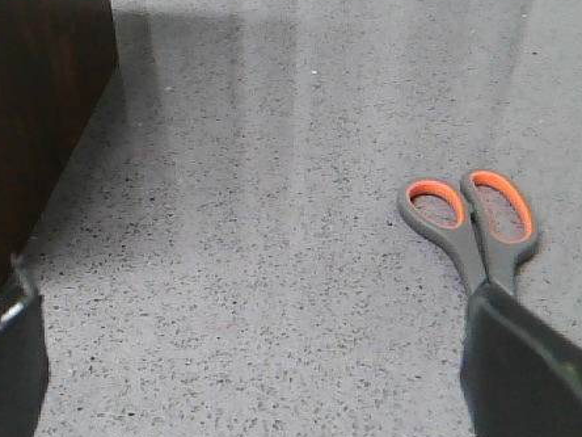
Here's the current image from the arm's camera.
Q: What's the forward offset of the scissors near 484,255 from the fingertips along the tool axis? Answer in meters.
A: The scissors near 484,255: 0.215 m.
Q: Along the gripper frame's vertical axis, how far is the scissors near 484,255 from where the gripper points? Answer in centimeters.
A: It's 10.6 cm down in the gripper's frame.
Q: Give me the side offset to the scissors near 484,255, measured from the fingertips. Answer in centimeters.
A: Roughly 12.5 cm right.
